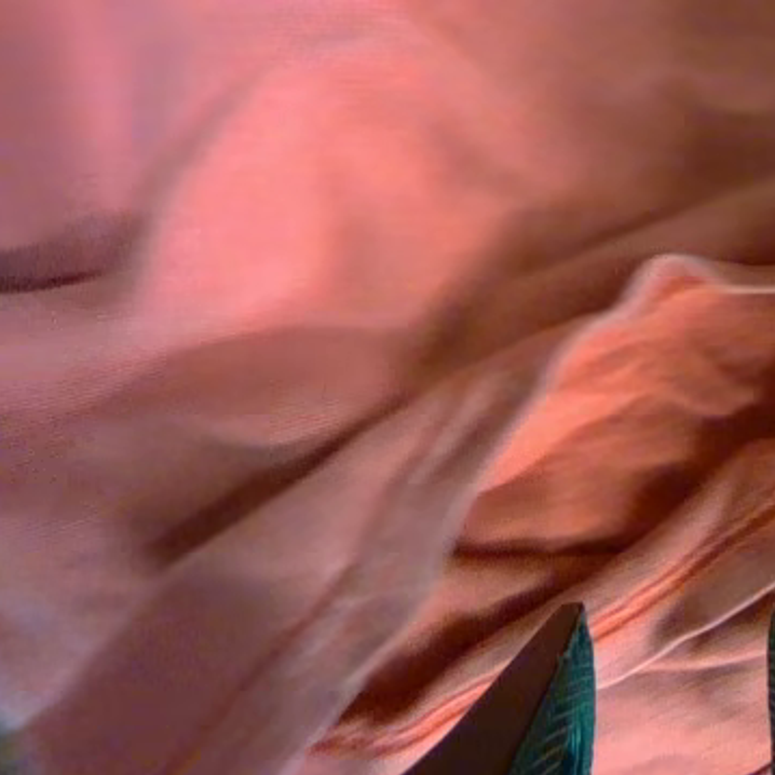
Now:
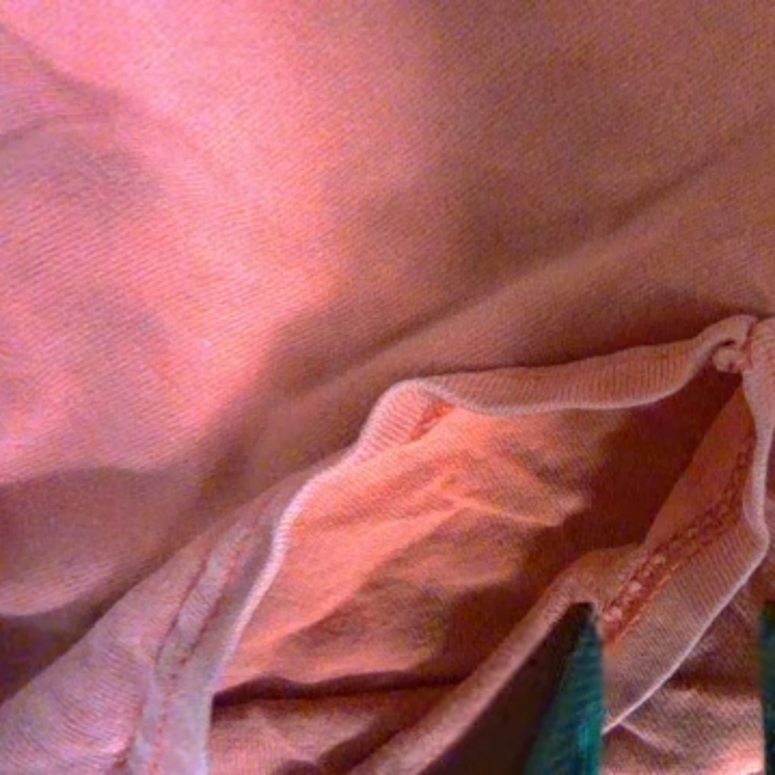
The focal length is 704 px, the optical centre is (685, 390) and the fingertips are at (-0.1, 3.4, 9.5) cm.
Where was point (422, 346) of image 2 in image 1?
[646, 240]
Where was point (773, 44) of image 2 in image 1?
out of view
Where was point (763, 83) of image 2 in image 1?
out of view
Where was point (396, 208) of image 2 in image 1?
[636, 121]
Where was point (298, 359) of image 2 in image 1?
[526, 244]
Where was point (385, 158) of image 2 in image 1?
[631, 79]
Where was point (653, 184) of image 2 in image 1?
out of view
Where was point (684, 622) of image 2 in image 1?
out of view
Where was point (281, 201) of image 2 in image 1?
[539, 105]
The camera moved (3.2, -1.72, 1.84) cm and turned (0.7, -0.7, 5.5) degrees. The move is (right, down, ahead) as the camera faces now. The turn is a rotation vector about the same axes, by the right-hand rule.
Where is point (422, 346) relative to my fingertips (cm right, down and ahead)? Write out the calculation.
Same point in image 1: (646, 240)
Lens distortion: small
Without the rotation = (646, 240) rotated by (-0.7, 0.7, -5.5) degrees = (641, 253)
Parallax in x = 641 − 422 = 219 px
Pixels from centre = 641 − 685 = -44 px
Depth = (focal length × move right − pixels from centre × move ahead) / parallax = (704 × 3.2 − (-44) × 1.84) / 219 = (2252.8 − (-80.96)) / 219 = 2333.76 / 219 = 10.7 cm
Right of the camera = (x − centre x) × depth / focal length = (422 − 685) × 10.7 / 704 = -4.0 cm
Down from the camera = (y − centre y) × depth / focal length = (346 − 390) × 10.7 / 704 = -0.7 cm
From the fingertips = (right, down, depth) − fingertips = (-4.0, -0.7, 10.7) − (-0.1, 3.4, 9.5) = (-3.9, -4.1, 1.2) cm
Between the fingers? no
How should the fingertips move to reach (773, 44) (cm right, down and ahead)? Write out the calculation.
Same point in image 1: out of view, so can't triangulate
Depth by eye ≈ 9.9 cm
Right of the camera = (x − centre x) × depth / focal length = (773 − 685) × 9.9 / 704 = 1.2 cm
Down from the camera = (y − centre y) × depth / focal length = (44 − 390) × 9.9 / 704 = -4.9 cm
From the fingertips = (right, down, depth) − fingertips = (1.2, -4.9, 9.9) − (-0.1, 3.4, 9.5) = (1.3, -8.3, 0.4) cm
Between the fingers? no
